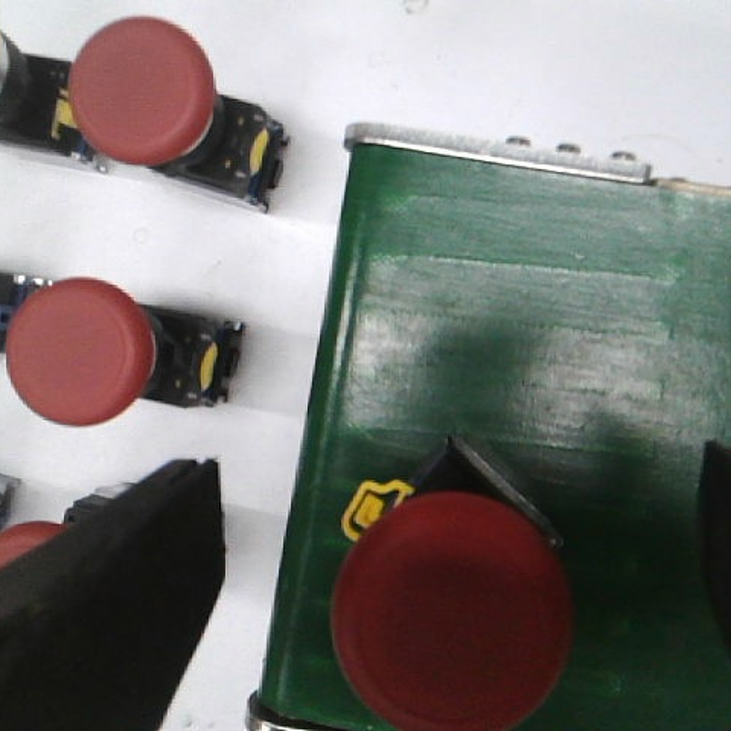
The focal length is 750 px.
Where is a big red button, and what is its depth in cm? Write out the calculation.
Pixel: (453, 614)
Opposite edges: (368, 528), (549, 694)
Apparent span = √((549 - 368)² + (694 - 528)²) = 246 px
Physical span ≈ 3.9 cm
Distance from the camera = focal length × physical span / apparent span = 750 × 3.9 / 246 = 11.9 cm
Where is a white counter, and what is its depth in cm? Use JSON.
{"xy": [472, 63], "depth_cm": 26.6}
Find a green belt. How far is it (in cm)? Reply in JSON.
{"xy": [655, 351], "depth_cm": 19.0}
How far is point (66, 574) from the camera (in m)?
0.073
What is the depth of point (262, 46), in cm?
26.9
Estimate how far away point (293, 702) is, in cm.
19.1
